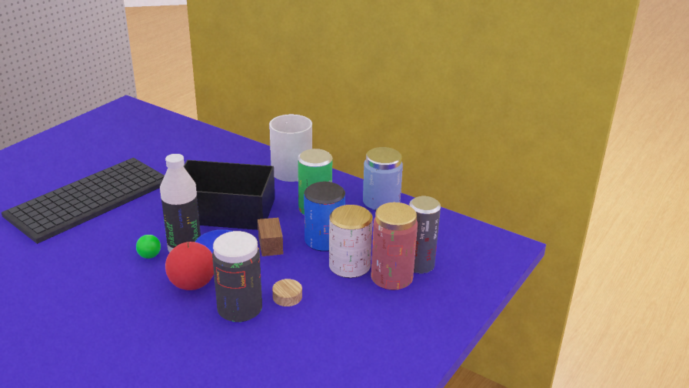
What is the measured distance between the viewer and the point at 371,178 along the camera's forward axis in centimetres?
146.5

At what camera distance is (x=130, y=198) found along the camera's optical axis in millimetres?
1509

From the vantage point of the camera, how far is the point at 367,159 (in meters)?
1.459

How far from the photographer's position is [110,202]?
1483 millimetres

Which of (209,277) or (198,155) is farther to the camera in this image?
(198,155)

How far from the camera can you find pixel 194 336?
46.65 inches

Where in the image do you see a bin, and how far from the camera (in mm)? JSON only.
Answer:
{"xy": [232, 182], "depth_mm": 1524}

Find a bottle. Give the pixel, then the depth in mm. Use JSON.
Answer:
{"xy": [179, 203], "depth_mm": 1304}

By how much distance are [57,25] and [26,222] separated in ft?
3.575

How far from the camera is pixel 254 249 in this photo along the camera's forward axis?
116.2 cm

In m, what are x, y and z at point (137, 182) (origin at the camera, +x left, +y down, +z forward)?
(0.425, -0.024, 1.546)

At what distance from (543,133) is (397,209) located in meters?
0.509

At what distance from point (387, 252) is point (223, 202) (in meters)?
0.350

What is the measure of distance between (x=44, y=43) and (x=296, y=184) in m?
1.153

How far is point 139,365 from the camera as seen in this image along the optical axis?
3.709 feet

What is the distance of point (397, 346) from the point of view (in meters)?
1.176

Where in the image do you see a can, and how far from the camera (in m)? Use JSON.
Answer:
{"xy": [350, 241], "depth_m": 1.272}

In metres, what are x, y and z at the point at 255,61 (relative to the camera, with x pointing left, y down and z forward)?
(0.234, -0.350, 1.990)

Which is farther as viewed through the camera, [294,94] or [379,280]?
[294,94]
